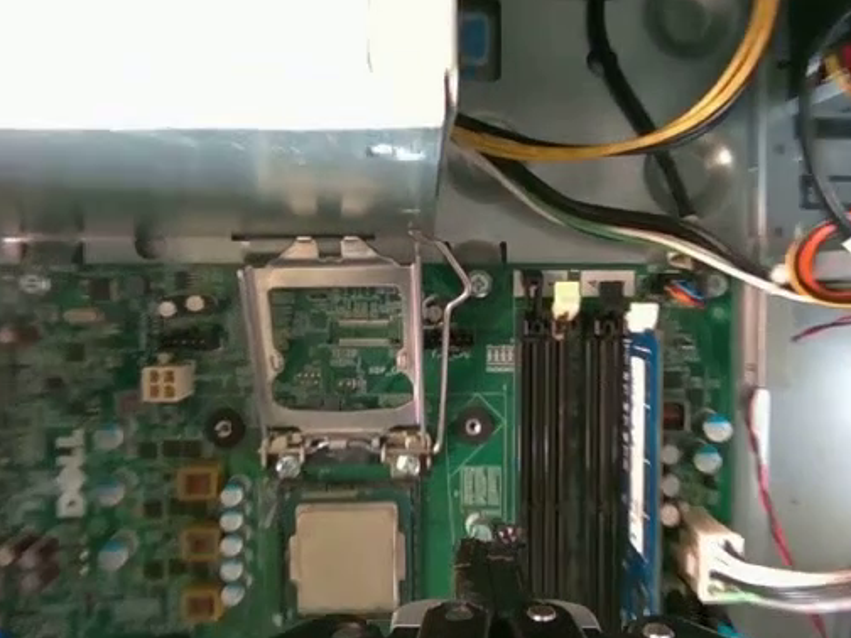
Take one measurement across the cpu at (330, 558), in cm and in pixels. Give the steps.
Actual size ~ 3.4 cm
Edges: (289, 558), (402, 558)
Size in the image = 402 - 289 = 113 px
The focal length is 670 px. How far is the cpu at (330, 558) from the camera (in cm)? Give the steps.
Depth = focal length * actual size / size in the image = 670 * 3.4 / 113 = 20.2 cm
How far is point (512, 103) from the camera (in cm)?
21.3
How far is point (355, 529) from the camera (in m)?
0.198
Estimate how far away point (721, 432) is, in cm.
19.9
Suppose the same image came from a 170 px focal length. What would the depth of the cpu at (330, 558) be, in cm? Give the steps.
Depth = focal length * actual size / size in the image = 170 * 3.4 / 113 = 5.1 cm
